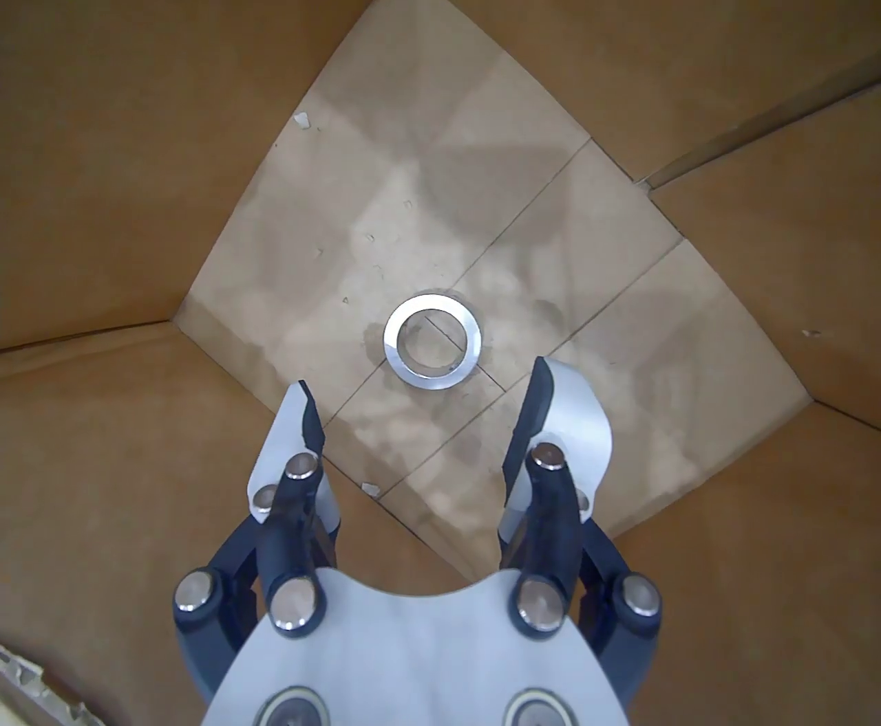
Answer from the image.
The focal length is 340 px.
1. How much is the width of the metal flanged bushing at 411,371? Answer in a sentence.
The metal flanged bushing at 411,371 measures 5 centimeters across.
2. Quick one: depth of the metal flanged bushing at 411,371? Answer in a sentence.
The z-distance from the camera to the metal flanged bushing at 411,371 is 18 centimeters.
